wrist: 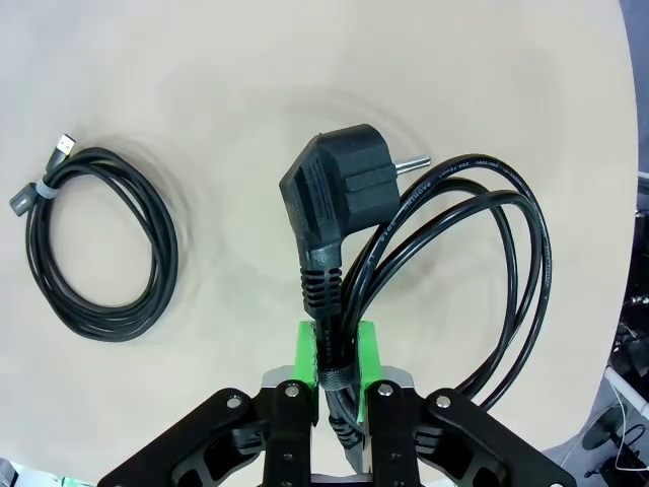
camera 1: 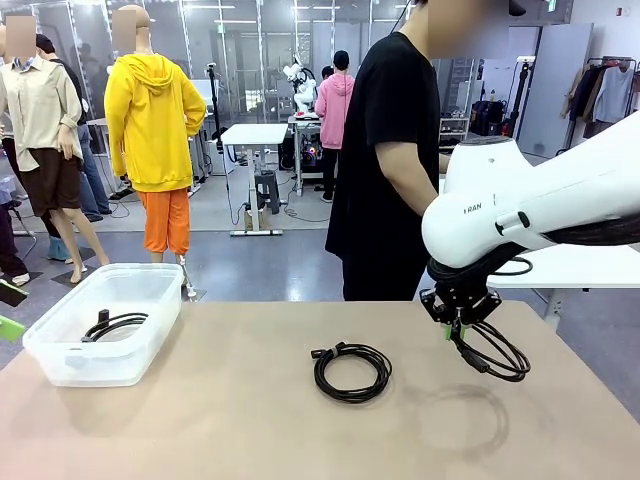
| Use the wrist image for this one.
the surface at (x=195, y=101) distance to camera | 9 in |
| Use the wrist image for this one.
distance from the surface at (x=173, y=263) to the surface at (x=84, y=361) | 6 in |
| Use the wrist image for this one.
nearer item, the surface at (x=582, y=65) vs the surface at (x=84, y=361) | the surface at (x=582, y=65) |
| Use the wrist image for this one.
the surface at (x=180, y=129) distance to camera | 9 in |
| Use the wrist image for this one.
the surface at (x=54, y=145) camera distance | 9 in |
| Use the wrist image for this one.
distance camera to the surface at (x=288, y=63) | 9 in |
